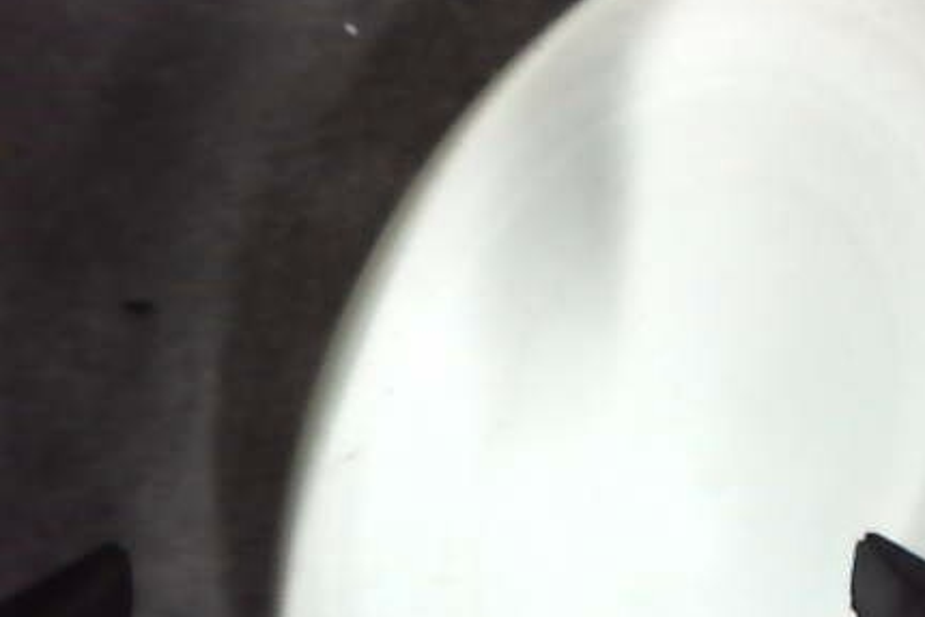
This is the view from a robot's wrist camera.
Do we move right or left to line up with the white plate seen at [693, 415]?
Right
What distance along the pointing axis separates the jaws from the white plate seen at [693, 415]?
Approx. 0.061 m
